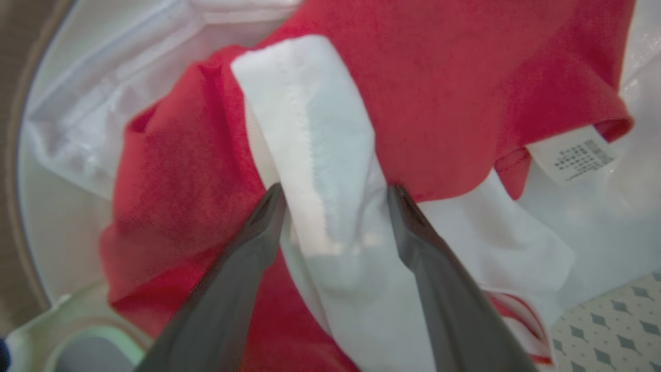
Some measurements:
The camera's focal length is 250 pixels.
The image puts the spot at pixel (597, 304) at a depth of 130mm.
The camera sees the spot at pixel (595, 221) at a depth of 133mm.
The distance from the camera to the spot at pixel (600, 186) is 130mm.
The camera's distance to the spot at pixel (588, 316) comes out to 128mm.
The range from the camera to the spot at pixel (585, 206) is 133mm.
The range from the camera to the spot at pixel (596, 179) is 129mm.
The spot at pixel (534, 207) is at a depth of 131mm.
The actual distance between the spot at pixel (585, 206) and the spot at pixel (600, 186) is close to 13mm.
